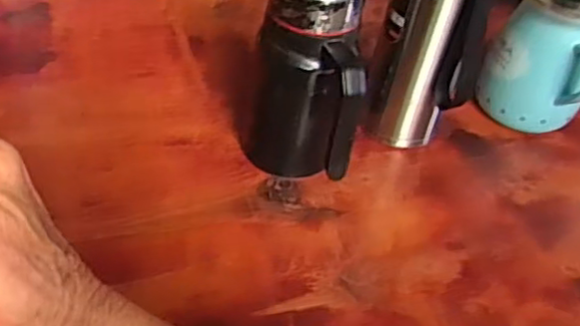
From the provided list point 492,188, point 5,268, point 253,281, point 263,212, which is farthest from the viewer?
point 492,188

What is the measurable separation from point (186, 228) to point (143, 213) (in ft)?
0.11

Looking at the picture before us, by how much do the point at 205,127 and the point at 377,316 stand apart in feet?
0.69

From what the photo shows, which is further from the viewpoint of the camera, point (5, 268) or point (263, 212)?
point (263, 212)

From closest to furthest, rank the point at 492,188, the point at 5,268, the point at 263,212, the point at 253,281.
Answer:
the point at 5,268, the point at 253,281, the point at 263,212, the point at 492,188

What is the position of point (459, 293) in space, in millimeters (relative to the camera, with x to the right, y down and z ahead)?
(109, 86, 469)

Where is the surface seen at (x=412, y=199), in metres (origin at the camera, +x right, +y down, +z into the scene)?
(0.090, 0.028, 0.530)

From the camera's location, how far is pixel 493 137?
593mm

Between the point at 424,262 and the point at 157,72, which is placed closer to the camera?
the point at 424,262

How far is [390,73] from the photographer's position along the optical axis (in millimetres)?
537

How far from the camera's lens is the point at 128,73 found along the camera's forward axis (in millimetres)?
595

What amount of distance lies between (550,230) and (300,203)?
0.616 ft

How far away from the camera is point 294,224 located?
1.616 feet

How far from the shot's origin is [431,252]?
491 millimetres

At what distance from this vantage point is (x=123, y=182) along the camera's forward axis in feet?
1.63

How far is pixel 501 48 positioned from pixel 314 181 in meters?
0.20

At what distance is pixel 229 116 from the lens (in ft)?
1.87

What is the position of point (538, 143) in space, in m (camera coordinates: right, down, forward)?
(0.200, -0.017, 0.591)

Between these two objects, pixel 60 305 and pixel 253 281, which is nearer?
pixel 60 305

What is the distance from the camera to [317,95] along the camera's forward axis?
1.581ft

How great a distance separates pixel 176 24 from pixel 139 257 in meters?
0.29

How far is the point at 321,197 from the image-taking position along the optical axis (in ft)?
1.70

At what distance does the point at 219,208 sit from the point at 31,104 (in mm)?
195
